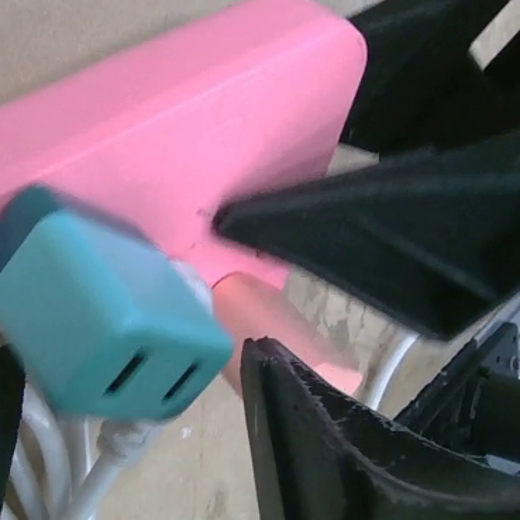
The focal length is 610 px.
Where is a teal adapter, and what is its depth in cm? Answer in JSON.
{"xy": [121, 343], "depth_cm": 10.6}
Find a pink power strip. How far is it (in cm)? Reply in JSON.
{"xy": [196, 120], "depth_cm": 14.8}
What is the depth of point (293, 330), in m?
0.18
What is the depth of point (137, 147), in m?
0.14
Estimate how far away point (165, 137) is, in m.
0.14
